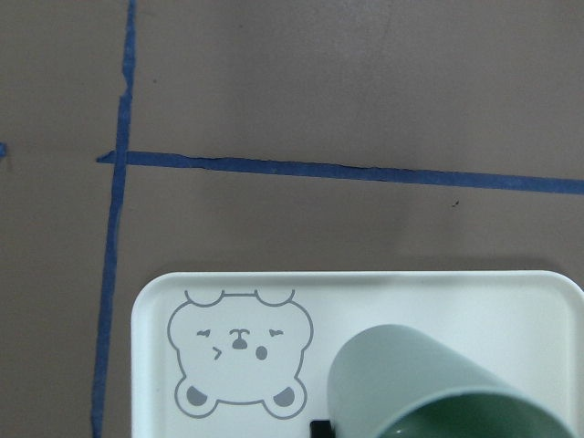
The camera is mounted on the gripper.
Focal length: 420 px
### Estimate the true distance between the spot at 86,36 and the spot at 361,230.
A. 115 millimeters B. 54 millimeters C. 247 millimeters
C

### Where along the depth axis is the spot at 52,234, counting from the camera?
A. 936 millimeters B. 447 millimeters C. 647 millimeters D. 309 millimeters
D

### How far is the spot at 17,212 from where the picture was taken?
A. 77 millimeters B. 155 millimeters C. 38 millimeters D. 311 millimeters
D

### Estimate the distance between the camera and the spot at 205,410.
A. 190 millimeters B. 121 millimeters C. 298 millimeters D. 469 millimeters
C

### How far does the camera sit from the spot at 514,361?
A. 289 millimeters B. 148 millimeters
A

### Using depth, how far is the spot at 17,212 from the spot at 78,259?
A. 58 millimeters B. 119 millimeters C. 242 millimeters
A

